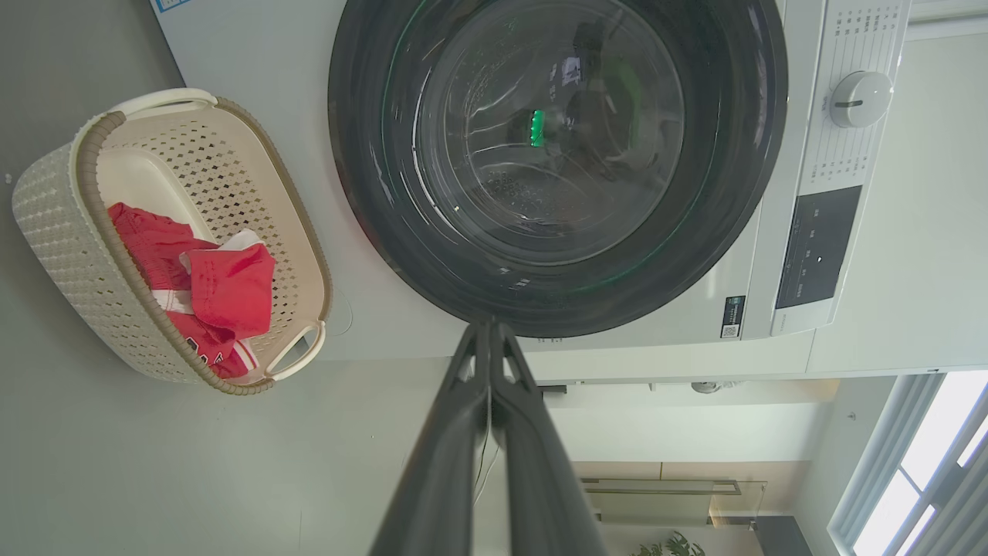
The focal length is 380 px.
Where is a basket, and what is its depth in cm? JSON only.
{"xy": [173, 155], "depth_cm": 38.3}
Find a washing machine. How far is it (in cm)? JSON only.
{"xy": [581, 164], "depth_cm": 45.9}
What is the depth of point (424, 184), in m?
0.45
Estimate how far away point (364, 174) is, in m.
0.42
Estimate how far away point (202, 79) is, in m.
0.40
